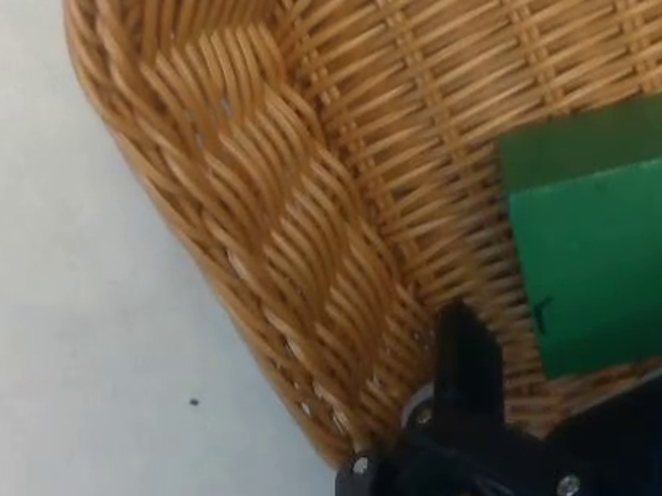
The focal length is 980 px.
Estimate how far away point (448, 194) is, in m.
0.275
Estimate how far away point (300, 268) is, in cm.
25.1
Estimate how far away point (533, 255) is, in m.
0.229
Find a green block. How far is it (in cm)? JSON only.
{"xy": [619, 186], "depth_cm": 22.1}
